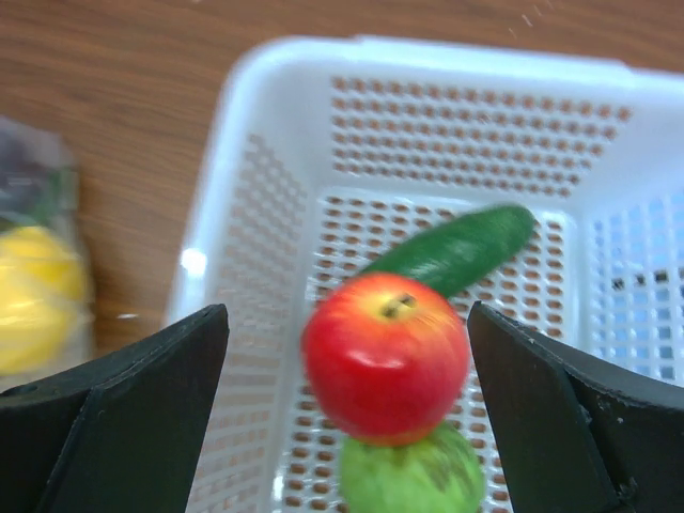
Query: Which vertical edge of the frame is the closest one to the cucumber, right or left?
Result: right
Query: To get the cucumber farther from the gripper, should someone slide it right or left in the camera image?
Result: right
